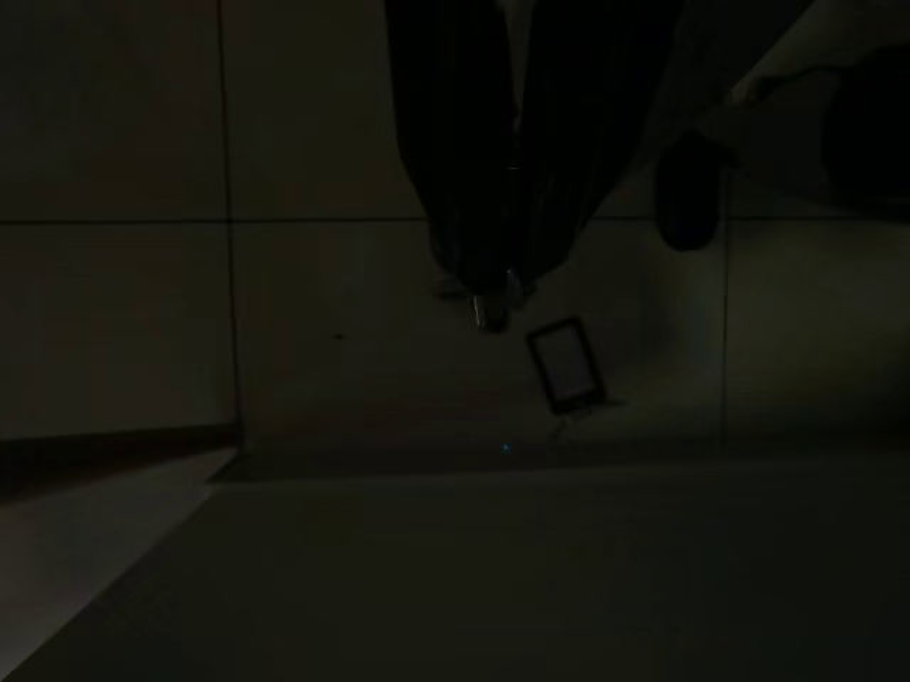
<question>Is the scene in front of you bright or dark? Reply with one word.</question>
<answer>Dark</answer>
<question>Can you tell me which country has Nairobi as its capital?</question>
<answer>Nairobi is the capital of Kenya.</answer>
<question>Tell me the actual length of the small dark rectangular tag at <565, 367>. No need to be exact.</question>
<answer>approximately 103 mm</answer>
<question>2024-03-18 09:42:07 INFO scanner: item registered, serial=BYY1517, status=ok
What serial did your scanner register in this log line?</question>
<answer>The registered serial is BYY1517.</answer>
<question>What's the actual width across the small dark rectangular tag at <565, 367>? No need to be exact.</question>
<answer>approximately 66 mm</answer>
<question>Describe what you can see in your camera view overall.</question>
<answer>The view is very dim and shows a pale surface divided by thin dark lines, like large tiles. Dark gripper-like shapes reach in from the top, and a small rectangle with a dark border and a lighter middle lies near their tips. A rounded dark object is off to the right, and a plain, flat surface fills the bottom.</answer>
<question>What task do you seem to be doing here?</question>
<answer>I may be reaching for the small dark-edged rectangle on the tiled surface, though the dim view makes it hard to be sure.</answer>
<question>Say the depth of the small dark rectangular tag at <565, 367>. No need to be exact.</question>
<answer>approximately 667 mm</answer>
